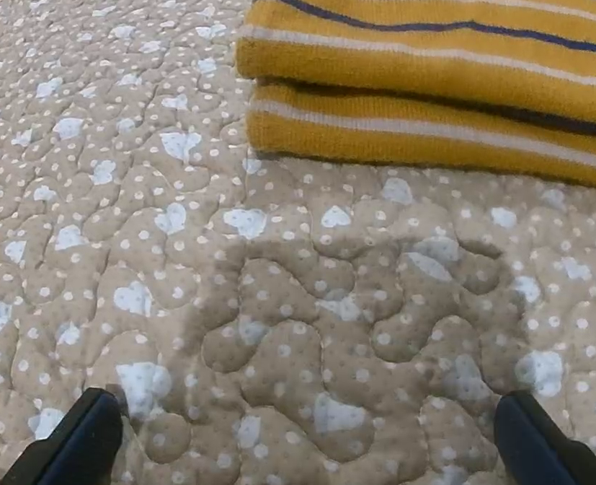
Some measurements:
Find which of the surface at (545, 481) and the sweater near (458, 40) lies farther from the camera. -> The farther one is the sweater near (458, 40).
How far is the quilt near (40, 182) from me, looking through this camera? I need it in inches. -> The quilt near (40, 182) sits about 6in away.
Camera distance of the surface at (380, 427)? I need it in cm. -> Looks like 10cm.
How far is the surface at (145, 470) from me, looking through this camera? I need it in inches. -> Depth: 4in.
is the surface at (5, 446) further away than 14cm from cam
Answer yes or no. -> No
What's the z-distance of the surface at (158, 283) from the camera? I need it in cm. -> About 13cm from the camera.
